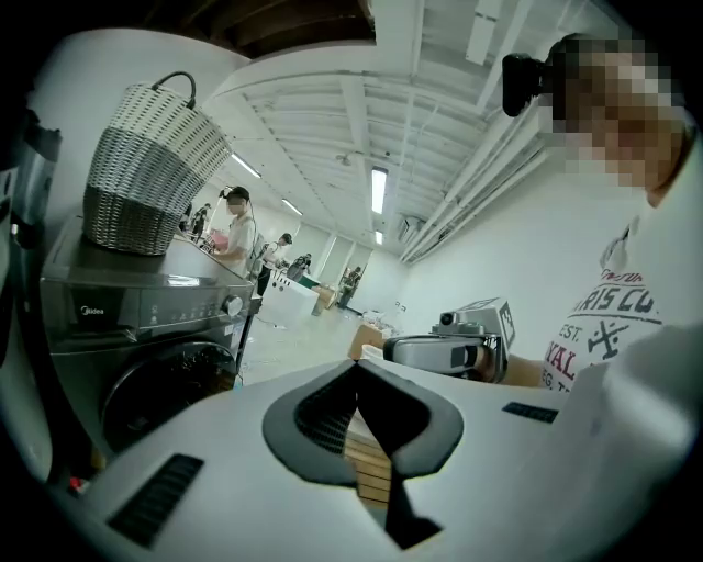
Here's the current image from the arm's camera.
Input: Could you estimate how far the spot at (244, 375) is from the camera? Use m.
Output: It's about 1.289 m away.
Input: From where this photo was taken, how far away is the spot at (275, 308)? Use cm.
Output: Depth: 309.0 cm.
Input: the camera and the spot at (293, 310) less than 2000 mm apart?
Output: No
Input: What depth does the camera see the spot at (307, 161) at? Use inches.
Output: The camera is 98.0 in from the spot at (307, 161).
